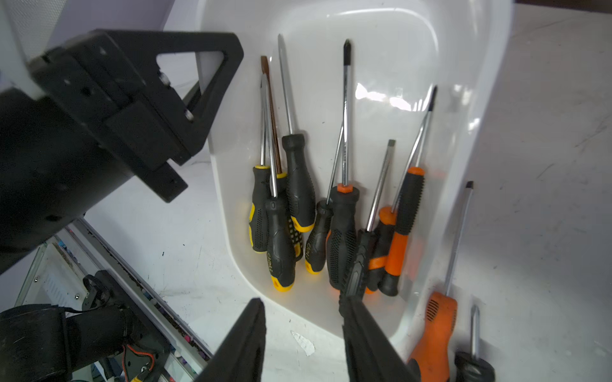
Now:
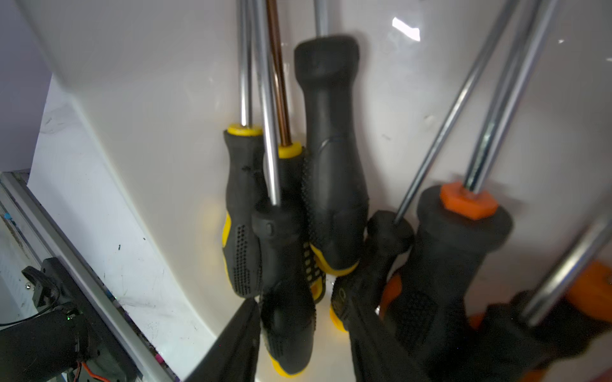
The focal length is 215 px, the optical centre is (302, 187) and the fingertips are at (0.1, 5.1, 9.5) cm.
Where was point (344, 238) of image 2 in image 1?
[304, 210]
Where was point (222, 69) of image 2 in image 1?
[253, 143]
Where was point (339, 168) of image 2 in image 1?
[300, 179]
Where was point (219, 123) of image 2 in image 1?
[251, 164]
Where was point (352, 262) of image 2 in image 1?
[310, 223]
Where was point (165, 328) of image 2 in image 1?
[196, 307]
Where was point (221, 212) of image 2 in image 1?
[249, 204]
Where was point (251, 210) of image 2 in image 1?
[264, 200]
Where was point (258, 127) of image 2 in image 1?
[268, 165]
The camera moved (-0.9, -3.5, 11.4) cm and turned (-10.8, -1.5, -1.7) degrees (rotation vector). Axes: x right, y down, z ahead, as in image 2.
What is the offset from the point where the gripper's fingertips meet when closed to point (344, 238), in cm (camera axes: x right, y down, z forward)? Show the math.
Same point in image 1: (304, 210)
Lens distortion: small
With the camera's turn undone = (304, 210) rotated by (10.8, 1.5, 1.7) degrees = (310, 169)
Parallax in y = 169 − 238 = -69 px
Pixels from centre = 169 − 187 = -18 px
Depth = (focal length × move down − pixels from centre × move ahead) / parallax = (215 × (-3.5) − (-18) × 11.4) / (-69) = (-752.5 − (-205.2)) / (-69) = -547.3 / (-69) = 7.9 cm
Right of the camera ≈ 1.6 cm
Down from the camera ≈ 1.7 cm
From the fingertips = (right, down, depth) − fingertips = (1.6, 1.7, 7.9) − (0.1, 5.1, 9.5) = (1.5, -3.4, -1.6) cm
Between the fingers? no
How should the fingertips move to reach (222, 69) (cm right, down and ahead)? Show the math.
Same point in image 1: (253, 143)
Lens distortion: small
With the camera's turn undone = (253, 143) rotated by (10.8, 1.5, 1.7) degrees = (258, 97)
Parallax in x = 258 − 222 = 36 px
Pixels from centre = 258 − 302 = -44 px
Depth = (focal length × move right − pixels from centre × move ahead) / parallax = (215 × (-0.9) − (-44) × 11.4) / 36 = (-193.5 − (-501.6)) / 36 = 308.1 / 36 = 8.6 cm
Right of the camera ≈ -3.2 cm
Down from the camera ≈ -4.4 cm
From the fingertips = (right, down, depth) − fingertips = (-3.2, -4.4, 8.6) − (0.1, 5.1, 9.5) = (-3.3, -9.5, -0.9) cm
Between the fingers? no
